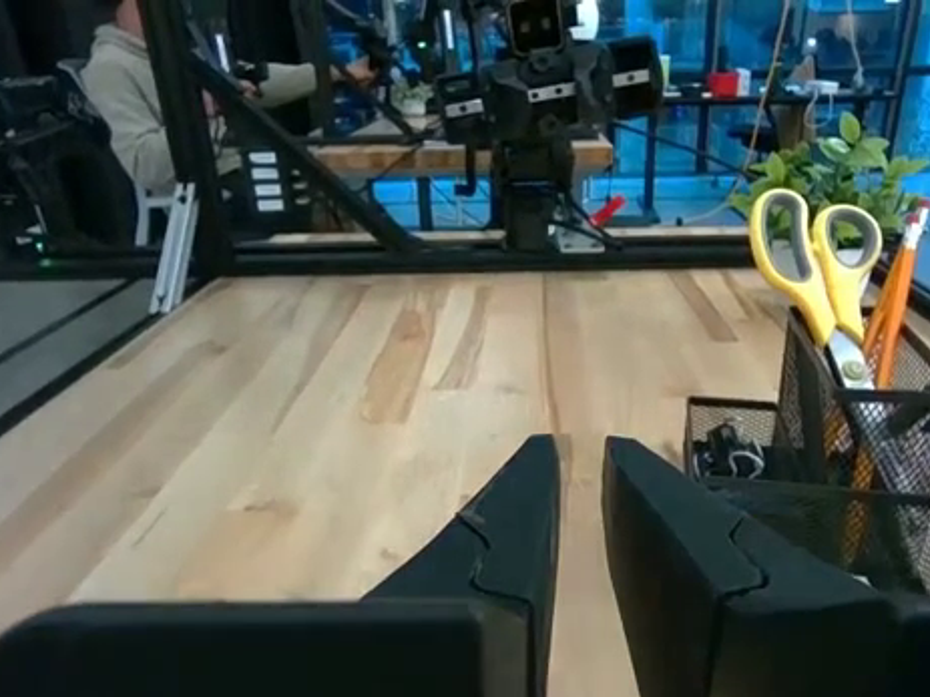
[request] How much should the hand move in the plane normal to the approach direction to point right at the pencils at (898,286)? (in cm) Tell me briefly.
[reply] It's 17.6 centimeters to the right and 2.5 centimeters down.
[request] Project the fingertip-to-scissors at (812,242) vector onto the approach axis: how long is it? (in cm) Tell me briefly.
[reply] 25.7 centimeters forward.
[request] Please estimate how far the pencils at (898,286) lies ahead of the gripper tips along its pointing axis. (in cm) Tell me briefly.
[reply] About 22.6 centimeters.
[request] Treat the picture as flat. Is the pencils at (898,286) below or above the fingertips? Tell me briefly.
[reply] In the picture, the pencils at (898,286) is above the fingertips.
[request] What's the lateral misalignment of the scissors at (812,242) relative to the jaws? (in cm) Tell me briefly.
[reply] Should be 14.2 centimeters to the right.
